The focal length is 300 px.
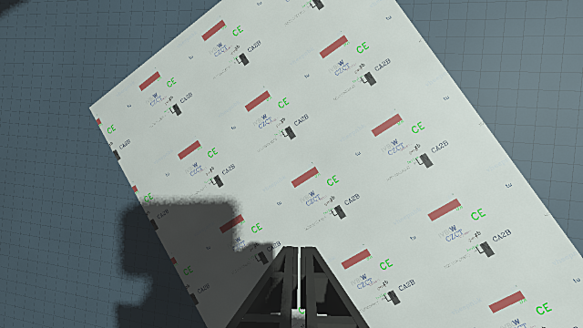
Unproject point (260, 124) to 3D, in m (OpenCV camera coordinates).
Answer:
(-0.020, -0.025, 0.195)

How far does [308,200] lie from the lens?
18.8cm

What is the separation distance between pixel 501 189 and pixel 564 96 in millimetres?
58

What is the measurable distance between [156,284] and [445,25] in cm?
24.6

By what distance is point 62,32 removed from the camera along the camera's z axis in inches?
9.05

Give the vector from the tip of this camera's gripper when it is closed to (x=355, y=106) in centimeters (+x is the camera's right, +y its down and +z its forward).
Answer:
(3.5, -7.5, 5.6)

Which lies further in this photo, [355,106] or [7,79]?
[7,79]

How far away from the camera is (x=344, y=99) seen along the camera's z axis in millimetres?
183

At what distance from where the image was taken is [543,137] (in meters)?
0.161

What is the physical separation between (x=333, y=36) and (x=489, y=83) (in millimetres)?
91

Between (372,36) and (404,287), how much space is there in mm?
148

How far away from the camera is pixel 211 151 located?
20.2cm

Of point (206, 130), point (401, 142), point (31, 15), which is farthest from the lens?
point (31, 15)

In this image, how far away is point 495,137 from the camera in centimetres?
16.6

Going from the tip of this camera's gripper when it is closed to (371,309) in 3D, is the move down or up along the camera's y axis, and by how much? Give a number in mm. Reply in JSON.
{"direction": "down", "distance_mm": 45}

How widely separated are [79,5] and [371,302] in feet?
0.952

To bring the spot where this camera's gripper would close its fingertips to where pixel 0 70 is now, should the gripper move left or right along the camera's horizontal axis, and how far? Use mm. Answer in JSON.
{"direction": "left", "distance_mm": 236}

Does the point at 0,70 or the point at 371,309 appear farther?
the point at 0,70

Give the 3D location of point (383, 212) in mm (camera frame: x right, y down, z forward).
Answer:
(54, 29, 178)

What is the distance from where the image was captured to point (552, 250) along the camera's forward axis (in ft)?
0.523

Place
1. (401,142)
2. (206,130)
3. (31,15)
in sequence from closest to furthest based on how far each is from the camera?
(401,142) → (206,130) → (31,15)

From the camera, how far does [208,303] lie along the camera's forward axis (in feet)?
0.663

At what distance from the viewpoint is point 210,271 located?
202mm

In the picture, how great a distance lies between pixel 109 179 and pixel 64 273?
82 millimetres

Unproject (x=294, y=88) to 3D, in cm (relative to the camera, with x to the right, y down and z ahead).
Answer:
(0.2, -4.7, 19.0)

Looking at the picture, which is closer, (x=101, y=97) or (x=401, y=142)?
(x=401, y=142)

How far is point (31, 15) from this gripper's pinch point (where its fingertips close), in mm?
281
